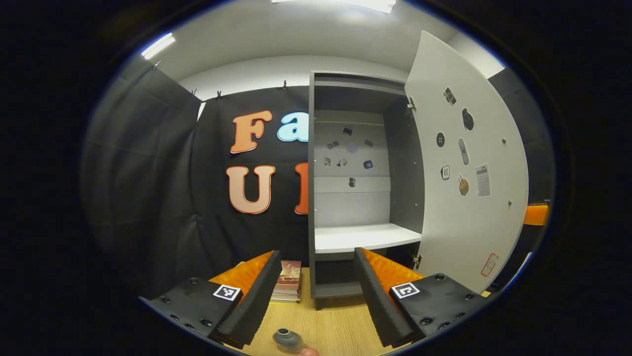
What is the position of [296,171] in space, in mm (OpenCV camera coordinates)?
(-94, -55, 887)

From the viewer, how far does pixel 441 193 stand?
0.328 meters

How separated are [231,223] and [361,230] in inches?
30.11

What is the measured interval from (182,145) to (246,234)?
2.617 ft

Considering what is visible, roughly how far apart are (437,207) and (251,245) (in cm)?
96.6

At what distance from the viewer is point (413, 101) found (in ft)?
1.338

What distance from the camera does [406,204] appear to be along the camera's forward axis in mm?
533

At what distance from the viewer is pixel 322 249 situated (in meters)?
0.385

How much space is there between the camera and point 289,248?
0.843 meters

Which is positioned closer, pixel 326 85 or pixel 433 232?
pixel 433 232

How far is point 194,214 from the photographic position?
80.9 centimetres

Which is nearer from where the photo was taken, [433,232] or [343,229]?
[433,232]

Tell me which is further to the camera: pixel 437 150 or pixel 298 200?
pixel 298 200

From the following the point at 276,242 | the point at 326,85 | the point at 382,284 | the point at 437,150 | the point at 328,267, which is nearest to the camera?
the point at 382,284

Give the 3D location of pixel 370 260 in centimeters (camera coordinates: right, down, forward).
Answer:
(5.1, 8.1, 11.8)

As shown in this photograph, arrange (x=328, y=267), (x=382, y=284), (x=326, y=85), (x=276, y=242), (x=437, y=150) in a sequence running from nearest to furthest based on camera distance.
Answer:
(x=382, y=284)
(x=437, y=150)
(x=326, y=85)
(x=328, y=267)
(x=276, y=242)

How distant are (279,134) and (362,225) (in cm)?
74.4

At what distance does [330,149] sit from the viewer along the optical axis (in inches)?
28.19

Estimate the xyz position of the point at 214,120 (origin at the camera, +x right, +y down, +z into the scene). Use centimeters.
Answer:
(-72.7, -49.9, 91.7)

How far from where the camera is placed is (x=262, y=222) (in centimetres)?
86.0

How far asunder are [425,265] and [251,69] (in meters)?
1.832

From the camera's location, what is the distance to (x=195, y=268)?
25.50 inches

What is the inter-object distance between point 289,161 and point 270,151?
13.5 cm
